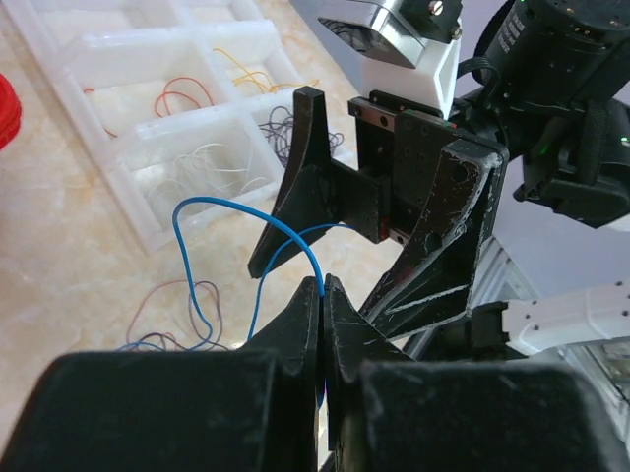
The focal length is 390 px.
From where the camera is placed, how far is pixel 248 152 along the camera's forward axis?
1.669 feet

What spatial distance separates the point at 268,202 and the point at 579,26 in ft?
1.447

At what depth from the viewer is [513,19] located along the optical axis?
0.202 metres

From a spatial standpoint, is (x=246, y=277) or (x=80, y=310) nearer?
(x=80, y=310)

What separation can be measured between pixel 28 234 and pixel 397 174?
0.403 meters

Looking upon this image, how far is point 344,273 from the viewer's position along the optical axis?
1.992ft

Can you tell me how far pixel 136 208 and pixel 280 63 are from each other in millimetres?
365

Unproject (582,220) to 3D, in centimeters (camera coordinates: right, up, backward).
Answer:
(17.8, 1.1, -25.9)

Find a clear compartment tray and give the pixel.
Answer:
(128, 118)

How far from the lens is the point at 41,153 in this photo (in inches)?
17.26

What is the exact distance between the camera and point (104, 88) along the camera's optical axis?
1.635 feet

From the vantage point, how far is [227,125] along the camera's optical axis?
50.5 cm

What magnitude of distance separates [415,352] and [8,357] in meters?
0.533

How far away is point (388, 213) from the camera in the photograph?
0.248 m

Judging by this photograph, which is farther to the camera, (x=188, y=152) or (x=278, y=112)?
(x=278, y=112)

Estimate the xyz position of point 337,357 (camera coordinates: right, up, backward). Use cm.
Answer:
(0.3, -2.3, -7.3)

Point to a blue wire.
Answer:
(210, 200)

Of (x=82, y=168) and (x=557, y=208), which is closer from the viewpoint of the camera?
(x=557, y=208)

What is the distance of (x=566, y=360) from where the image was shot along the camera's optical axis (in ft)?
2.734
